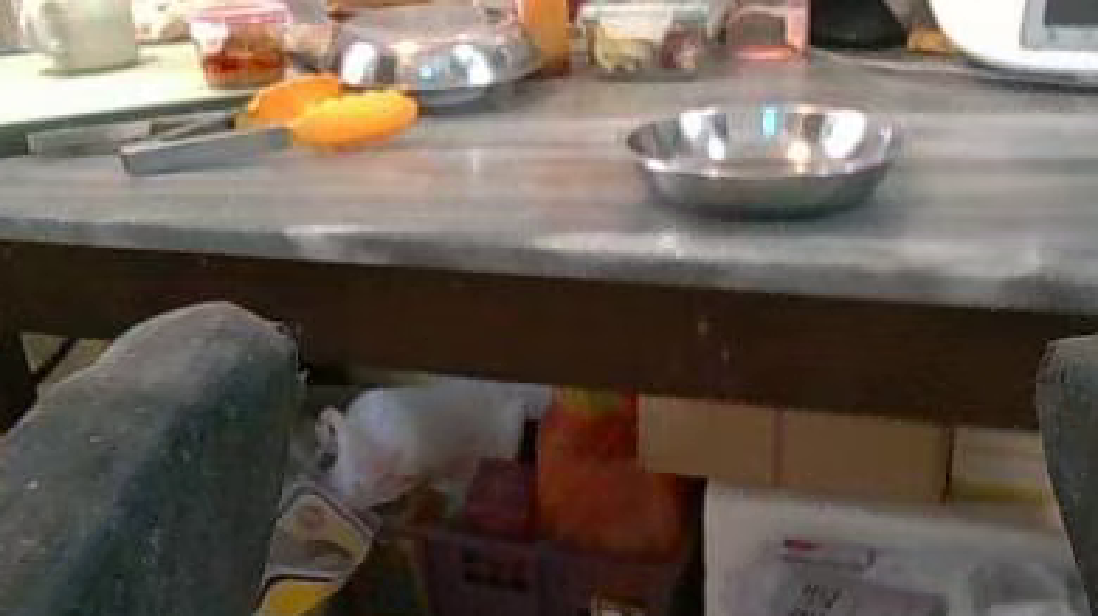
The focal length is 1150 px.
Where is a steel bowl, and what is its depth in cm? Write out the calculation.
Position in the image: (443, 54)
Endpoints: (336, 54), (536, 54)
Size in pixels = 536 − 336 = 200 px
Actual size ≈ 15.3 cm
Distance = focal length × actual size ÷ size in pixels = 1150 × 15.3 ÷ 200 = 88.0 cm
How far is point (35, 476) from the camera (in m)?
0.068
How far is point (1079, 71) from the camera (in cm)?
82.8
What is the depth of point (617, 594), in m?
1.253
